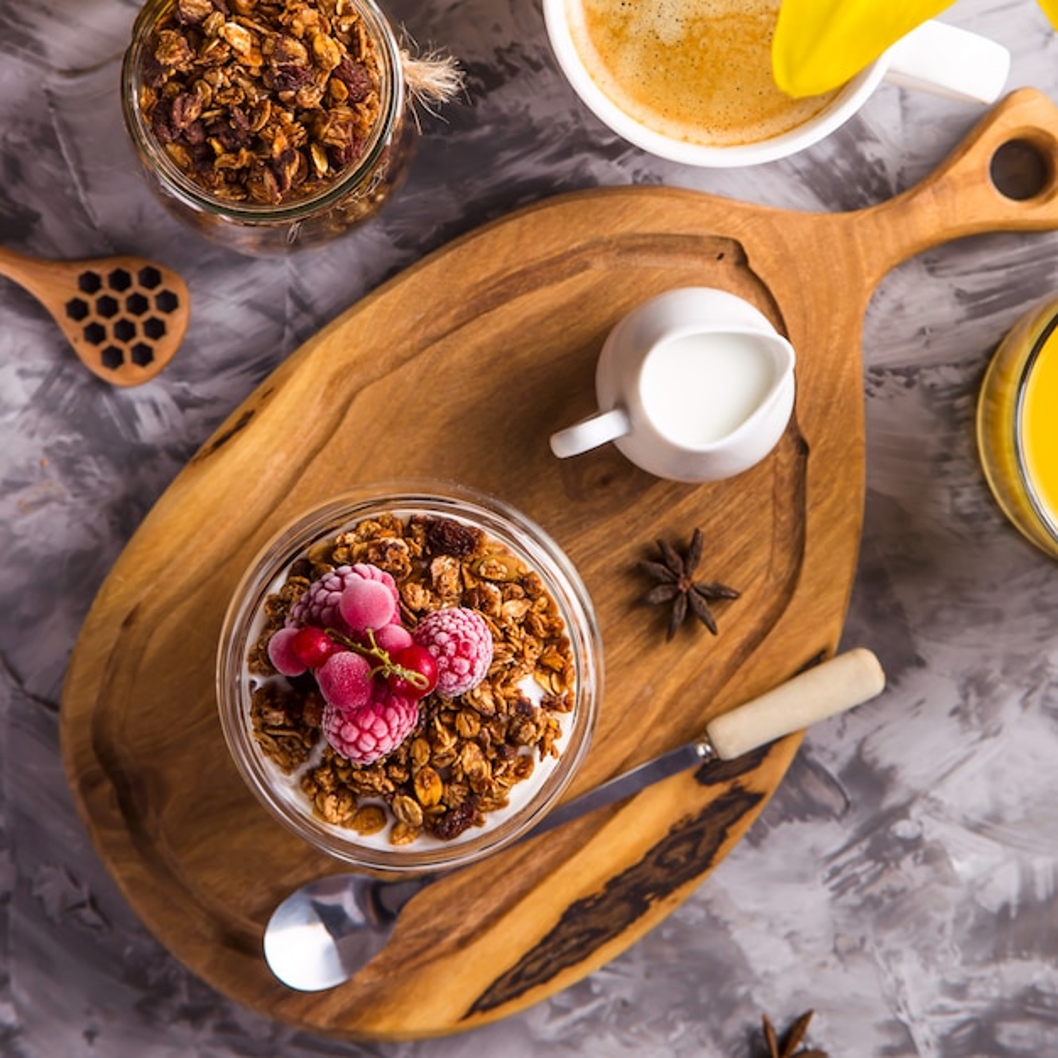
[request] What's the span of the frozen raspberry at pixel 370,727 along its longest direction?
[reply] 0.8 inches.
[request] Is the pink raspberry at pixel 332,594 or the spoon with white handle the larger object?
a: the spoon with white handle
b: the pink raspberry
[reply] a
[request] What depth would a depth sensor at the camera report for the spoon with white handle?
a: 18.5 inches
b: 4.1 inches
c: 8.7 inches
[reply] a
[request] Quick check: how far is the frozen raspberry at pixel 370,727 from the star anise at pixel 683,585?
a: 7.9 inches
b: 2.2 inches
c: 4.2 inches
[reply] c
